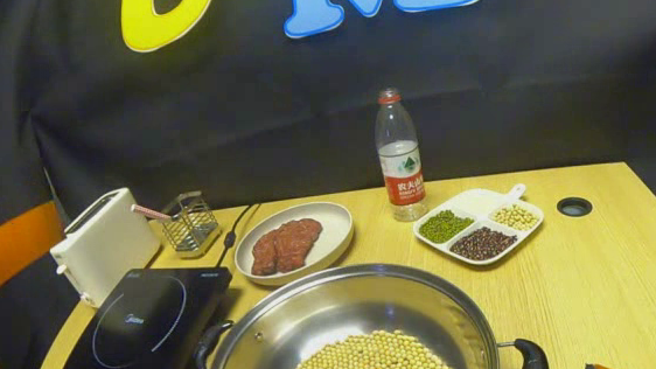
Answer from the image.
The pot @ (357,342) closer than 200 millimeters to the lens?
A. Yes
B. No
B
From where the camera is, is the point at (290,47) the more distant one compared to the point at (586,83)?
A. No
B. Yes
B
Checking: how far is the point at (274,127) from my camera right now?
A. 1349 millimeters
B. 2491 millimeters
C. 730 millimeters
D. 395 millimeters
C
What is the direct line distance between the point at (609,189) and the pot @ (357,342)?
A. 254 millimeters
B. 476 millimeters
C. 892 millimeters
B
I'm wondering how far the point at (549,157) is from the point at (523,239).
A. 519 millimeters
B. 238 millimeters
B
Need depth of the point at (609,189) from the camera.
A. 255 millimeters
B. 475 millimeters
B
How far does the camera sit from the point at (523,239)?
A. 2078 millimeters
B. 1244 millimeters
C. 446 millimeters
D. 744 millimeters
C
